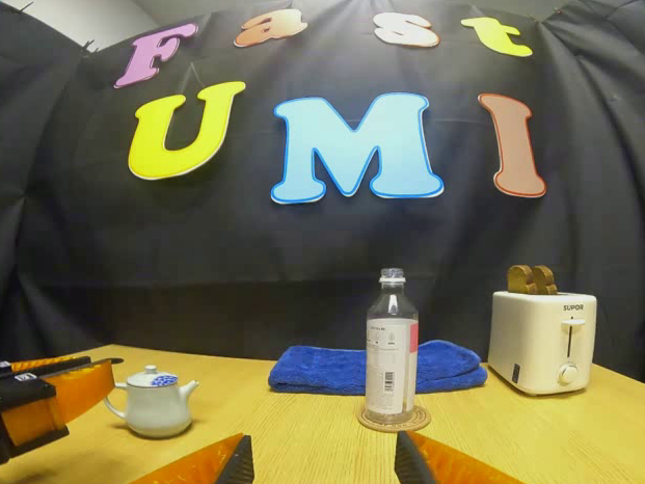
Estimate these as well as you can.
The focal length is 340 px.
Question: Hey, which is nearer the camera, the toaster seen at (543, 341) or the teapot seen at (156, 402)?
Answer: the teapot

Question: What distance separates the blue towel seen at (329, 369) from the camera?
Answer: 48.4 centimetres

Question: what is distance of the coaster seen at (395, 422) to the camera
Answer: 31.4 centimetres

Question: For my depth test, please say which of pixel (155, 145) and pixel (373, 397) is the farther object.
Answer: pixel (155, 145)

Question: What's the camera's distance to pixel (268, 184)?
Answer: 69.0 centimetres

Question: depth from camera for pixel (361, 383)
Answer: 43.5 centimetres

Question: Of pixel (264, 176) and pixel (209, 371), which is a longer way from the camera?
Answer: pixel (264, 176)

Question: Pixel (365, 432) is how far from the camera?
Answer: 30.2 centimetres

